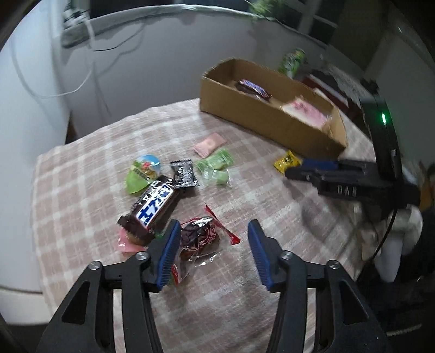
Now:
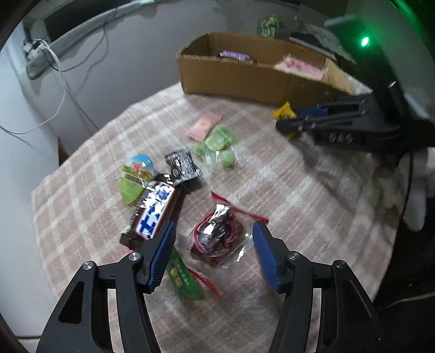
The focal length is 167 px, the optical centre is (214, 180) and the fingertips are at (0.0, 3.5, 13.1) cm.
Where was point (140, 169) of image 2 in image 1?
[148, 167]
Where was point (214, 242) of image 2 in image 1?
[189, 240]
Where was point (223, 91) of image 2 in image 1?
[233, 118]
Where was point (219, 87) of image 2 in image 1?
[231, 113]
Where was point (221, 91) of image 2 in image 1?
[232, 117]
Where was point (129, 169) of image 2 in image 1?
[139, 165]
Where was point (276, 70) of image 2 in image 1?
[283, 112]
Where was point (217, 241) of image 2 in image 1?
[192, 240]
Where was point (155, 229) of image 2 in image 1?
[152, 219]
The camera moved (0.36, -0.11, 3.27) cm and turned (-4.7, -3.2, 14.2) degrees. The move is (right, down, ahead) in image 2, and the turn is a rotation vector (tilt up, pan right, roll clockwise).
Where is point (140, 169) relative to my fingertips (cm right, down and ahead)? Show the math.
Same point in image 1: (148, 167)
Lens distortion: too large to triangulate
Depth ≈ 14.8 cm
Right of the camera ≈ -7.1 cm
Down from the camera ≈ -1.0 cm
From the fingertips = (right, down, depth) - fingertips = (-7.1, -1.0, 14.8) - (0.0, 3.5, 13.1) = (-7.1, -4.5, 1.7) cm
Would closing now pinch that exact spot? no
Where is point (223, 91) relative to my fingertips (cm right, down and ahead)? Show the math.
Same point in image 1: (233, 118)
Lens distortion: too large to triangulate
Depth ≈ 21.1 cm
Right of the camera ≈ 1.3 cm
Down from the camera ≈ -12.5 cm
From the fingertips = (right, down, depth) - fingertips = (1.3, -12.5, 21.1) - (0.0, 3.5, 13.1) = (1.3, -16.0, 8.0) cm
Would closing now pinch that exact spot? no
